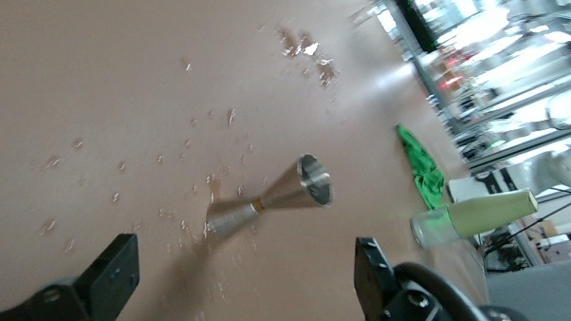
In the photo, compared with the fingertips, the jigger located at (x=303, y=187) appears higher.
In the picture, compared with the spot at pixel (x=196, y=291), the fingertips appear higher.
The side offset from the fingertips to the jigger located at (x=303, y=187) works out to 3.8 centimetres to the right.
